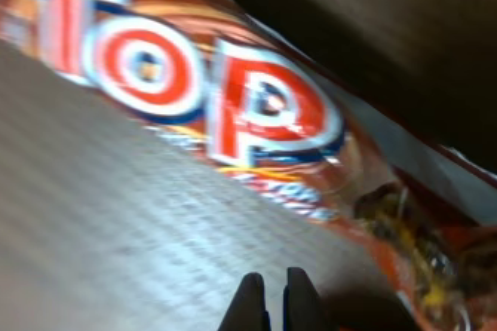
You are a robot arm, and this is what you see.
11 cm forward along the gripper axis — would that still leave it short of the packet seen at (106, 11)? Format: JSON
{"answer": false}
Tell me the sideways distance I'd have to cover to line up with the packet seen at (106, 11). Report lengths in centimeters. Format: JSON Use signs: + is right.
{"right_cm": -3.9}
